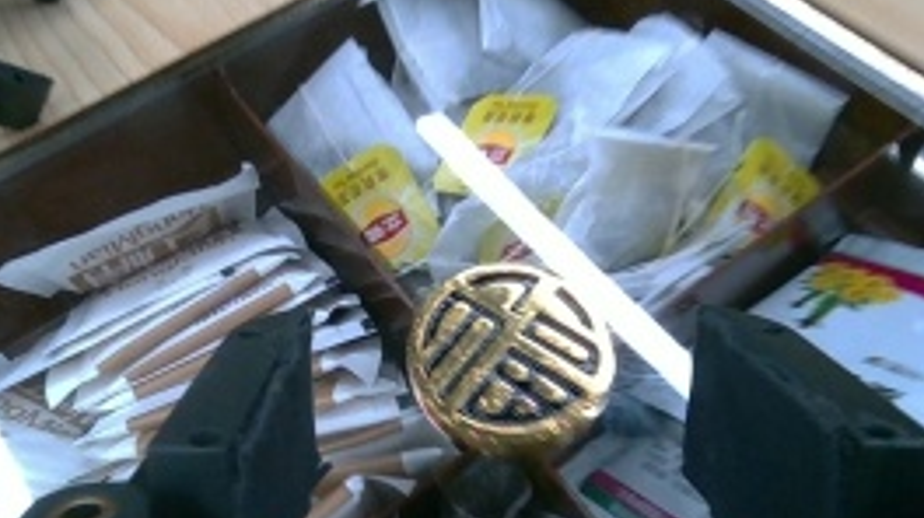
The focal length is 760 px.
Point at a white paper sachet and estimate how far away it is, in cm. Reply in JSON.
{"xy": [99, 257], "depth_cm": 19.8}
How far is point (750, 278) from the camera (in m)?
0.181
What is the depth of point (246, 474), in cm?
7.1
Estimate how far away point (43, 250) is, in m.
0.197
